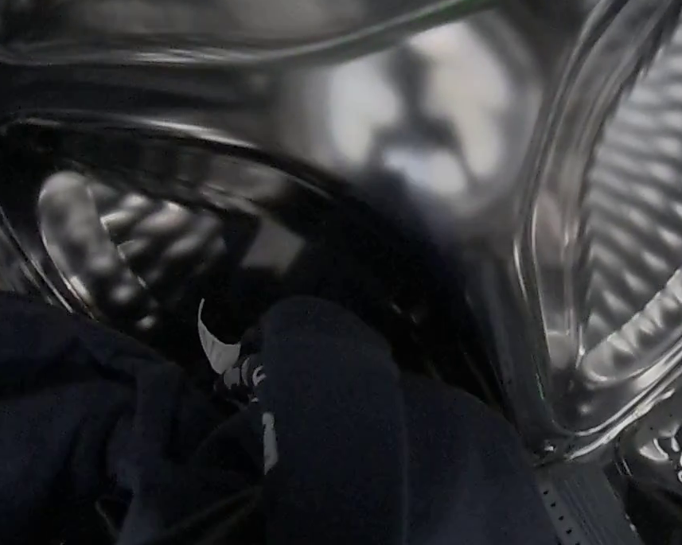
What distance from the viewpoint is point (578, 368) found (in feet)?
0.714

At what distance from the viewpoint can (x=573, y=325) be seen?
0.655 feet

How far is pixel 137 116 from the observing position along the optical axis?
0.164m

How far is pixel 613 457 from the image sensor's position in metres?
0.229

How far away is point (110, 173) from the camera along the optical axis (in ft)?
0.609

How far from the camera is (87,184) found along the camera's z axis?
7.92 inches
